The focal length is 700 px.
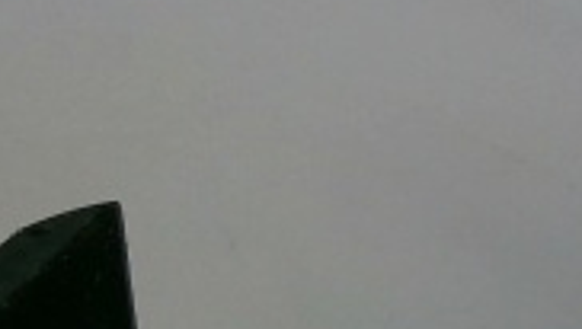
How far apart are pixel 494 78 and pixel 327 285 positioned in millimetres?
106

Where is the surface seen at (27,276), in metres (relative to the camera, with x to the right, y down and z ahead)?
(-0.027, 0.012, 0.076)

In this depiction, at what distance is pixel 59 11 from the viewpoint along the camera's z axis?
1.048 feet

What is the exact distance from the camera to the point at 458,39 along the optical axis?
26.4 centimetres

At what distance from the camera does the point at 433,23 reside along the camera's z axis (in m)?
0.276

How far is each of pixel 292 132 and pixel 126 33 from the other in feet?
0.333

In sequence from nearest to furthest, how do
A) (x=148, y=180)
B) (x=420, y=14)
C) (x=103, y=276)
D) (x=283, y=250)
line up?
(x=103, y=276) < (x=283, y=250) < (x=148, y=180) < (x=420, y=14)

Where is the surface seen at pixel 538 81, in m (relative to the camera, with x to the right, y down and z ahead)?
(0.088, -0.030, 0.238)

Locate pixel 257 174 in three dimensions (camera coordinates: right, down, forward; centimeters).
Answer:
(-1.0, 0.3, 22.2)

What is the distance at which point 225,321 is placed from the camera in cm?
18.2

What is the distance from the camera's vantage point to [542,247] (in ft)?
0.601

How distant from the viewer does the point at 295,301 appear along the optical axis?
183 millimetres

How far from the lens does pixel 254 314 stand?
0.596 ft

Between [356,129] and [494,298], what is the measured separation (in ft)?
0.264

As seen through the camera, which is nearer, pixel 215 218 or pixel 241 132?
pixel 215 218

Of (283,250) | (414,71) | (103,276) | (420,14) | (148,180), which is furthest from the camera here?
(420,14)

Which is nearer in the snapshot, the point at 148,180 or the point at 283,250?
the point at 283,250

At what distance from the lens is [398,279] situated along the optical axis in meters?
0.183

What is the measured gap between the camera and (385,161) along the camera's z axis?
0.218 metres

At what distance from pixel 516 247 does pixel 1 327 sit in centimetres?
14.5

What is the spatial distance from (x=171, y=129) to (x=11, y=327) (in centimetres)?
17.7

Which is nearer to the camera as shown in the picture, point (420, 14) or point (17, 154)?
point (17, 154)
